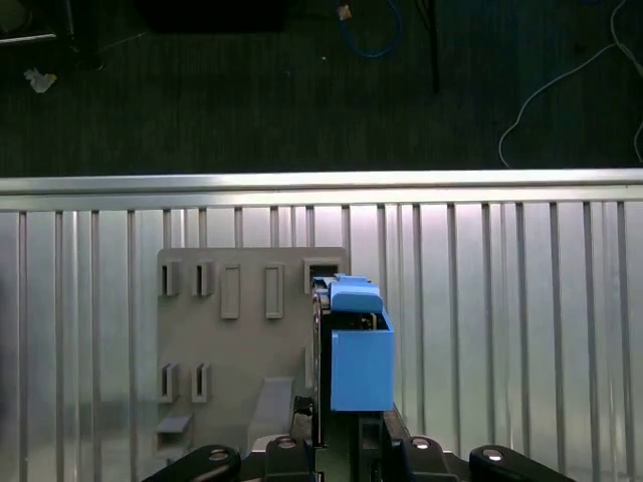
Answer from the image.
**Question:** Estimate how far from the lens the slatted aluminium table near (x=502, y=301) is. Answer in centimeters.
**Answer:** 44.7 cm

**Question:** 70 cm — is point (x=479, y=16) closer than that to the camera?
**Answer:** No

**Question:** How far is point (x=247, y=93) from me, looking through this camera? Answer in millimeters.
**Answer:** 1244 mm

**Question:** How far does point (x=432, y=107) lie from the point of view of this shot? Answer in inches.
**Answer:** 49.8 in

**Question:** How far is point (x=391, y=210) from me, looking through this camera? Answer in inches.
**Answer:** 17.5 in

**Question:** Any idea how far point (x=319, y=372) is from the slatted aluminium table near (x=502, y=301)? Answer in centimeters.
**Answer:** 38.5 cm

